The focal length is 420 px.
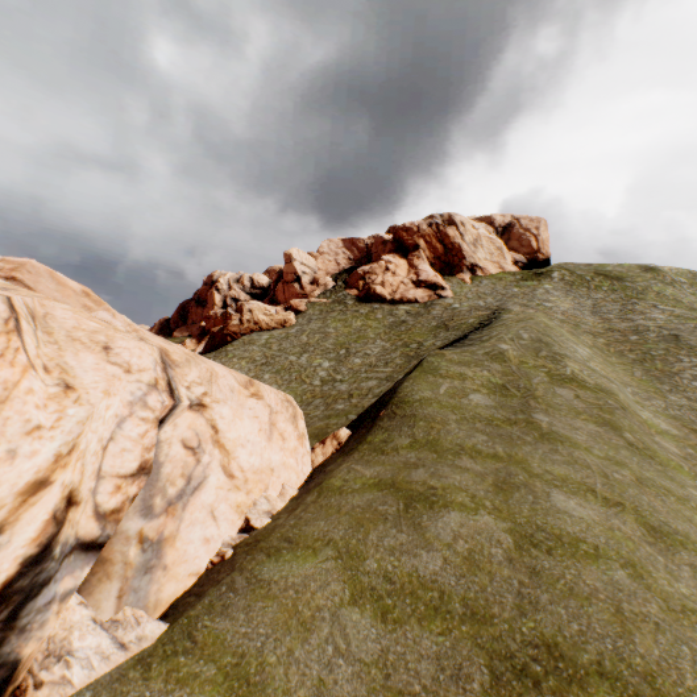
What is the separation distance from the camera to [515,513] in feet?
39.4

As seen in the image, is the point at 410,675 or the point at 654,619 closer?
the point at 410,675

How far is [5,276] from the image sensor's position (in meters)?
12.0

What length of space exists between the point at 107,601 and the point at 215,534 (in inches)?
131

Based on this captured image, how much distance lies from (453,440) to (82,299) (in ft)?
44.6

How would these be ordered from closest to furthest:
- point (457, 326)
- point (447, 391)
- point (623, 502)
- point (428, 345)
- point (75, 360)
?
point (75, 360) < point (623, 502) < point (447, 391) < point (428, 345) < point (457, 326)

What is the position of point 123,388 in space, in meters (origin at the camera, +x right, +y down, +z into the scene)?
(-5.37, 0.93, 10.04)

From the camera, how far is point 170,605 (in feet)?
35.6

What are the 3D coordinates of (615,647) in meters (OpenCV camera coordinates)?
(5.05, 5.64, 8.30)

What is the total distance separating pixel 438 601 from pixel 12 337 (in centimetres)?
1010

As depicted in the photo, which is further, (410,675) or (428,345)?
(428,345)

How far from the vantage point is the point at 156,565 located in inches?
430

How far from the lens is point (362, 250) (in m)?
70.0

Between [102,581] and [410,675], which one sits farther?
[102,581]

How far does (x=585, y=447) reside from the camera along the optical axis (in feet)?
53.6

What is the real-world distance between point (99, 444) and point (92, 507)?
123 centimetres

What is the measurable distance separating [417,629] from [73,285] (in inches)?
518

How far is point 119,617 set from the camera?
9759 mm

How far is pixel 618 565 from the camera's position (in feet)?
33.8

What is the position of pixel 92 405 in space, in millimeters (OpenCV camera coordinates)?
(-5283, 1158, 8716)

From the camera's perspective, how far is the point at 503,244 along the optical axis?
68.0 meters

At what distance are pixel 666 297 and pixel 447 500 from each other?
53505 millimetres

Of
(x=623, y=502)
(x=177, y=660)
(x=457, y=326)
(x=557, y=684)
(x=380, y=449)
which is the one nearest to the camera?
(x=557, y=684)
